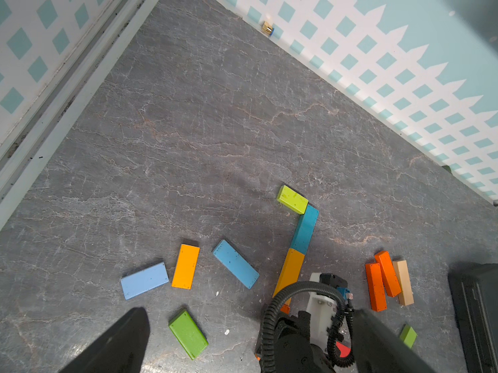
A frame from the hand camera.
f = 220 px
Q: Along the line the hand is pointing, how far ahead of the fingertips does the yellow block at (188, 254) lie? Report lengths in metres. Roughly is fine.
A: 0.21 m.
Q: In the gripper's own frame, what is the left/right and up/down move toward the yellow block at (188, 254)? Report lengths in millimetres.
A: 93 mm left, then 148 mm down.
